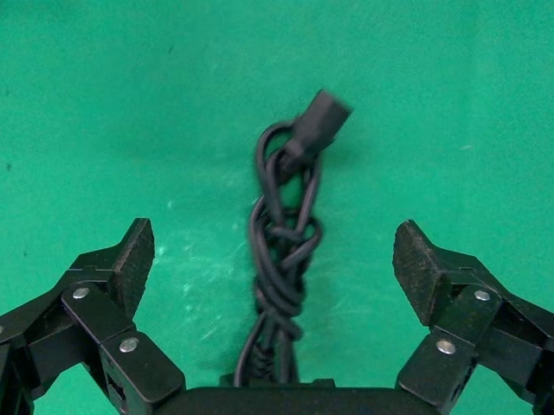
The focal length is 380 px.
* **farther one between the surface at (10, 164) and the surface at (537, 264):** surface at (537, 264)
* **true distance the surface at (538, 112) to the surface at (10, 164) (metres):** 0.337
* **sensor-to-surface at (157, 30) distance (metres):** 0.224
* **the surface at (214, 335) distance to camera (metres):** 0.248
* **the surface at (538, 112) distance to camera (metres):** 0.251
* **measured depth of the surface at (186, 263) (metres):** 0.241
